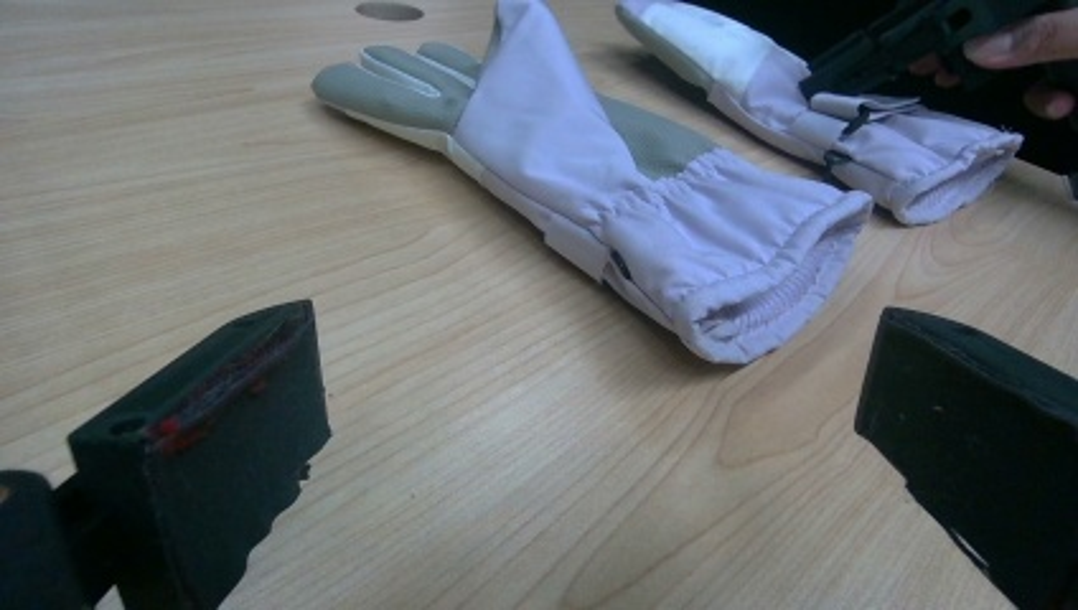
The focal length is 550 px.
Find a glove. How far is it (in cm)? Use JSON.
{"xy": [914, 156], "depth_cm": 26.4}
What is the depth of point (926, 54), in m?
0.276
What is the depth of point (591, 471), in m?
0.143
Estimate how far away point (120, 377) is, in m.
0.143
